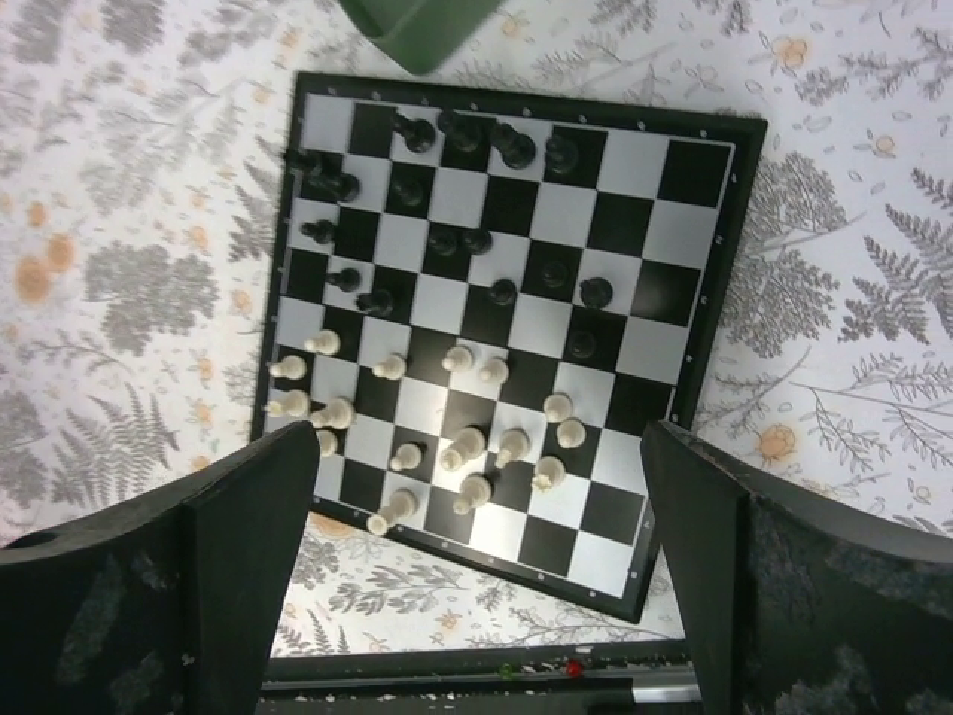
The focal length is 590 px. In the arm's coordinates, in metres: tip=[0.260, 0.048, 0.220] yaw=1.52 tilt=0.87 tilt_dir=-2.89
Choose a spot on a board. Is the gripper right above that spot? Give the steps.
Board: at (673, 231)
Where the gripper would land: (592, 380)
Offset right in the image: about 0.043 m
Offset up in the image: about 0.080 m
Image right, in the arm's axes = (cos(yaw), sin(yaw)) = (cos(1.52), sin(1.52)) = (0.051, 0.999)
Image up, in the arm's axes = (-sin(yaw), cos(yaw)) = (-0.999, 0.051)
Move = offset right * image right + offset up * image up = 0.043 * (0.051, 0.999) + 0.080 * (-0.999, 0.051) = (-0.078, 0.047) m
Target = tip + move = (0.260, 0.048) + (-0.078, 0.047) = (0.182, 0.095) m
Length of the move = sqrt((-0.078)^2 + 0.047^2) = 0.091 m
Lined up (within 0.02 m)? 0.091 >= 0.02, so no
